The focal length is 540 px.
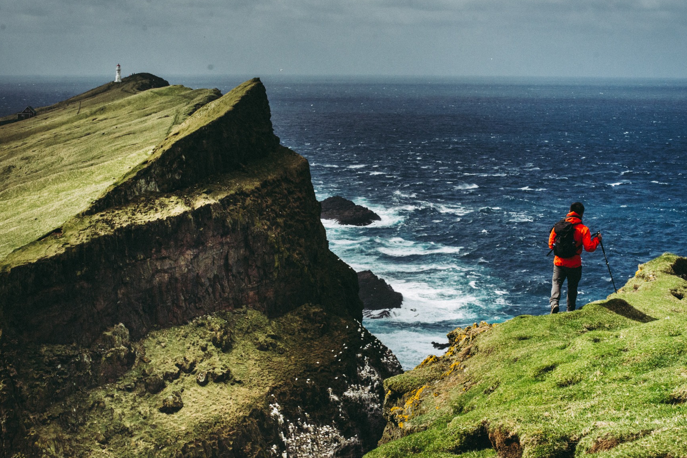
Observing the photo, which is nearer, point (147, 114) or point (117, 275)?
point (117, 275)

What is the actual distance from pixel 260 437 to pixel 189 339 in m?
9.32

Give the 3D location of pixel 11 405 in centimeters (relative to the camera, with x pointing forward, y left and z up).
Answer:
(3312, 1971, -1050)

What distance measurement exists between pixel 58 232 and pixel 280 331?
1776cm

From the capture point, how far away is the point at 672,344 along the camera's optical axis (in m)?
16.6

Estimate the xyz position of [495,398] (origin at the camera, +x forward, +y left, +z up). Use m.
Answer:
(18.13, -5.15, -5.74)

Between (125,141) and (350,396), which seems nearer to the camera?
(350,396)

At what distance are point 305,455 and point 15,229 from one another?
27944 millimetres

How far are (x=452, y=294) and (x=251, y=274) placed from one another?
26.8 m

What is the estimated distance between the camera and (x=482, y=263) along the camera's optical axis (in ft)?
231

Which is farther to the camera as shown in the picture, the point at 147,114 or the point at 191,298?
the point at 147,114

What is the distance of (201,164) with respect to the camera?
1786 inches

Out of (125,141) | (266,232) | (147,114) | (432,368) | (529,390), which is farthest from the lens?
(147,114)

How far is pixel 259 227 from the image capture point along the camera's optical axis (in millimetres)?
44679

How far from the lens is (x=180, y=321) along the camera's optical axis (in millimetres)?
41585

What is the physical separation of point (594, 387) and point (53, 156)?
6319cm

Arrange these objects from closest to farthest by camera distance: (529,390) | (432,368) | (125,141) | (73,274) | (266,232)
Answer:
(529,390) → (432,368) → (73,274) → (266,232) → (125,141)

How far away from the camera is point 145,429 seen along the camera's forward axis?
116 ft

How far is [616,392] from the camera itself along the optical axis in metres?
15.0

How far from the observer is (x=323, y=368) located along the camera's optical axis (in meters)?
41.3

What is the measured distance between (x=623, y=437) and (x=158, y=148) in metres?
43.0

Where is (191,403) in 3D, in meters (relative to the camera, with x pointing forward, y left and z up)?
(37.09, 10.28, -11.85)

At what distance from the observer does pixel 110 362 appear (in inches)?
1476
